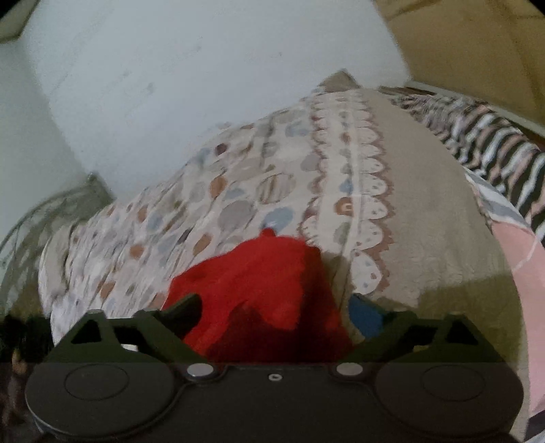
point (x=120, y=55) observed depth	112.7 cm
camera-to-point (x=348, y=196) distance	33.8 cm
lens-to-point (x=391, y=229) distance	24.8 cm
